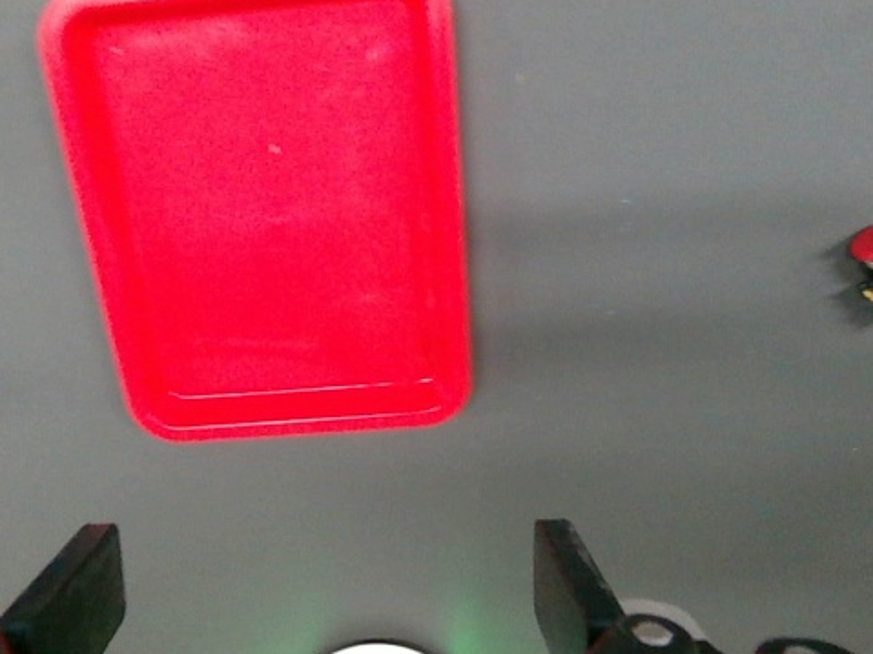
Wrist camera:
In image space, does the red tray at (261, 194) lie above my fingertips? Yes.
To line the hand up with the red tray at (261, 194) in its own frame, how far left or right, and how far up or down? 0.073 m to the left and 0.109 m up.
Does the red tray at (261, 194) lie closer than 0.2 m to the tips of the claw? No.
